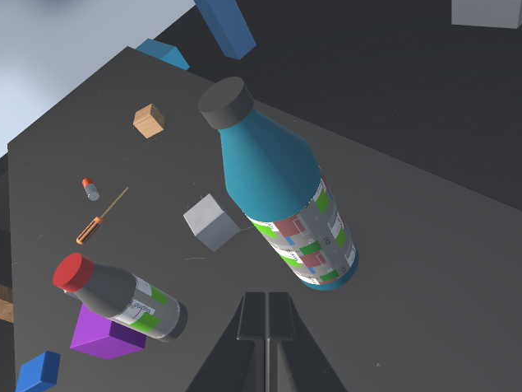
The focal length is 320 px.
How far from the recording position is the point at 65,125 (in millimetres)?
930

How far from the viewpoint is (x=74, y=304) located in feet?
1.50

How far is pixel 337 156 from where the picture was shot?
0.41 meters

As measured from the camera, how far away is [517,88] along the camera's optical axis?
1.43 m

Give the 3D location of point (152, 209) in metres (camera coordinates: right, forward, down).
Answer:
(-0.171, 0.510, 0.021)

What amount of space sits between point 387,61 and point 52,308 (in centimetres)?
203.5

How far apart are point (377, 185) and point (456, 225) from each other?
8.7 centimetres

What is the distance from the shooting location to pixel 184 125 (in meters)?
0.63

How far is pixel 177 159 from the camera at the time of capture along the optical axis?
0.56 m

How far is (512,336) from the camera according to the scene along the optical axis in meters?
0.23

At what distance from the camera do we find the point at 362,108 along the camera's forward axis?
5.835 feet

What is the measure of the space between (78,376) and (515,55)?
6.685ft

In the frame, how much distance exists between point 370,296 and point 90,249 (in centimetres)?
43.6

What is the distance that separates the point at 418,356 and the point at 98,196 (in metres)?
0.56

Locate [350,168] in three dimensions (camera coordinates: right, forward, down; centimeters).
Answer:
(10.7, 38.6, -3.2)

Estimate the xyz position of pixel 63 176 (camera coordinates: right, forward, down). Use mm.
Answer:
(-444, 729, -44)

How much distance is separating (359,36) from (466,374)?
93.91 inches

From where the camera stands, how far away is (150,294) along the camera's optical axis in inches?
12.54
